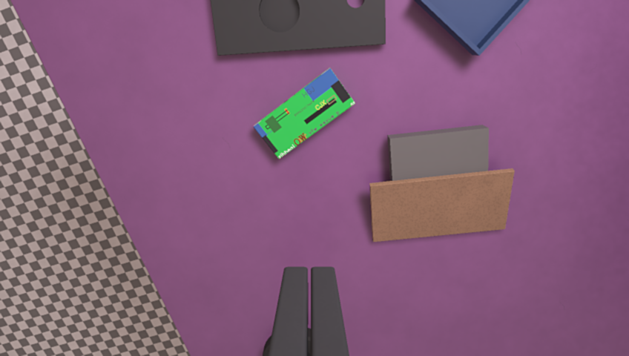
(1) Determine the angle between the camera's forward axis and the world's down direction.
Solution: 18°
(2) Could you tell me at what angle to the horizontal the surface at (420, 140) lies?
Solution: 0°
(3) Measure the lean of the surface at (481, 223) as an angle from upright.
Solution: 76°
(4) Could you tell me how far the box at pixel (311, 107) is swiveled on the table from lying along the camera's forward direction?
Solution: 51°
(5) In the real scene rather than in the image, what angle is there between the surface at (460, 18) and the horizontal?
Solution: 0°
